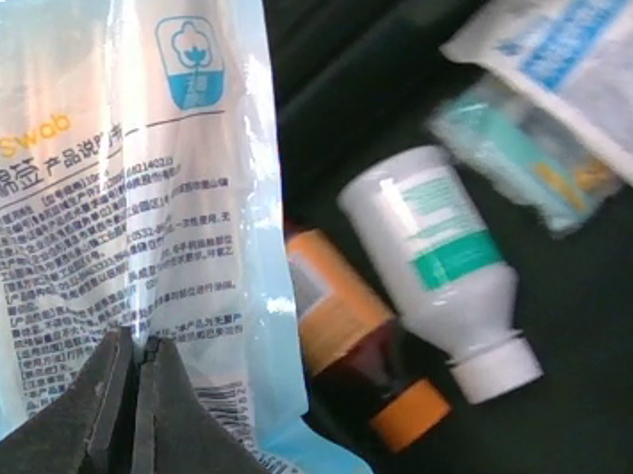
### Okay, how far behind the point at (38, 312) does the point at (380, 177) sit? (in m) Format: JSON
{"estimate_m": 0.178}

### Check the photo: how much farther is the point at (480, 193) than the point at (138, 408)? (in m) Format: JSON
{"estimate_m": 0.253}

### closer to camera: the point at (148, 225) or the point at (632, 13)? Format: JSON
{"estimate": "point at (148, 225)"}

### Estimate the distance between the camera and the point at (172, 0). (in m) Format: JSON
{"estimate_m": 0.142}

### Q: distance between the point at (172, 0) and the point at (38, 312)? (in m) Format: JSON
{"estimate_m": 0.064}

